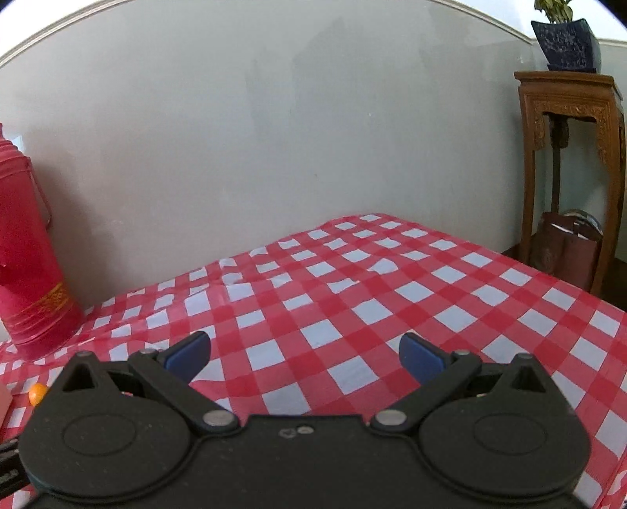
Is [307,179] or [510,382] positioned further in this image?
[307,179]

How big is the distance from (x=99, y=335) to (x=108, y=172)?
0.874 feet

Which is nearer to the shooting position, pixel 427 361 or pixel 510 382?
pixel 510 382

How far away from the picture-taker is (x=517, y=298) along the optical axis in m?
0.24

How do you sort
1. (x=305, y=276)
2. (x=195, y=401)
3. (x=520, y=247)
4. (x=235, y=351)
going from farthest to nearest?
(x=520, y=247) → (x=305, y=276) → (x=235, y=351) → (x=195, y=401)

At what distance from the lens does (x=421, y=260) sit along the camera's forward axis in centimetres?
35.3

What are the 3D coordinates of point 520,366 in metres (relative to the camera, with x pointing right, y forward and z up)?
(0.069, 0.070, -0.032)

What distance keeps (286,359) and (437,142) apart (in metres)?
0.62

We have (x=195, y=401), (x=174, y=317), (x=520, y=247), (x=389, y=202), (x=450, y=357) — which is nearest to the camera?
(x=195, y=401)

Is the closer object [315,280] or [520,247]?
[315,280]

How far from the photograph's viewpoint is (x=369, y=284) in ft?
1.07

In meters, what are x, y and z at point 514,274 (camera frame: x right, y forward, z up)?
(0.244, 0.278, -0.011)

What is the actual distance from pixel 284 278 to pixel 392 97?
1.494ft

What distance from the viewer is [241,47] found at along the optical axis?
0.40m

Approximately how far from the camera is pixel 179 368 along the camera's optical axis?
99 mm

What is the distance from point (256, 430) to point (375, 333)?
21.6 centimetres

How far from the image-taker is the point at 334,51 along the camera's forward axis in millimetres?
456

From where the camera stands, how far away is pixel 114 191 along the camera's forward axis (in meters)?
0.40

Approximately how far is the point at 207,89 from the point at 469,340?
1.671 feet

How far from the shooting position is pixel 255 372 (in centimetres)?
23.7

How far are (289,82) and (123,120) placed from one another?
0.978 feet

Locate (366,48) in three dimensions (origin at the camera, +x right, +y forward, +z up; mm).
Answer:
(125, 472, 450)

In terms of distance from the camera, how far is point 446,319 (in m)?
0.25
